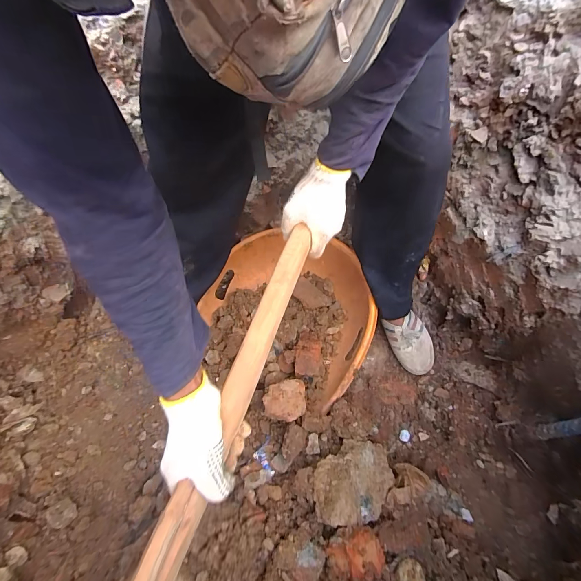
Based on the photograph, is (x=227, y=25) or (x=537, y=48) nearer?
(x=227, y=25)

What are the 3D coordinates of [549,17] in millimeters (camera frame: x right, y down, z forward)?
(354, -374, 438)

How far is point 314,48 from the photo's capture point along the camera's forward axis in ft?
0.707

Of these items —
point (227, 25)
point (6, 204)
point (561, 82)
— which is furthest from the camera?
point (6, 204)

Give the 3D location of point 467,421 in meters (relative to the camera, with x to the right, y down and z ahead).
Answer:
(0.391, 0.290, 0.708)

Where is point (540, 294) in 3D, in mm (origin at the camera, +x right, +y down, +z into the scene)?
(435, 7, 556)

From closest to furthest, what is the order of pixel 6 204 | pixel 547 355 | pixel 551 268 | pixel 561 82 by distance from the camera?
pixel 561 82 → pixel 551 268 → pixel 547 355 → pixel 6 204

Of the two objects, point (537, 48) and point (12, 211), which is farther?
point (12, 211)

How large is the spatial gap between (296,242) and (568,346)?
1.694ft

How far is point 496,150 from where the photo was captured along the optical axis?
22.27 inches

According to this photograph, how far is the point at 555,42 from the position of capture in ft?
1.471

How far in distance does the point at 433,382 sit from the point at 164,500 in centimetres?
64.6

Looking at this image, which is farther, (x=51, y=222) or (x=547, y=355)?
(x=51, y=222)

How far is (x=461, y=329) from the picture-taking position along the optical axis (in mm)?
781

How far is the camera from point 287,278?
44.0 cm

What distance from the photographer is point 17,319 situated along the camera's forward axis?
0.747m

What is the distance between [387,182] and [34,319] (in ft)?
2.806

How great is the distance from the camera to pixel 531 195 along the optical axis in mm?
542

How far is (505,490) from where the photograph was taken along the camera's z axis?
627 millimetres

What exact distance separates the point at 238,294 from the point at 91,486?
0.522 meters

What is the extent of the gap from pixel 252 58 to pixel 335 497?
0.607 meters

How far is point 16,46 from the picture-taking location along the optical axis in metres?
0.174

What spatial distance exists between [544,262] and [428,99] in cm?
33.8
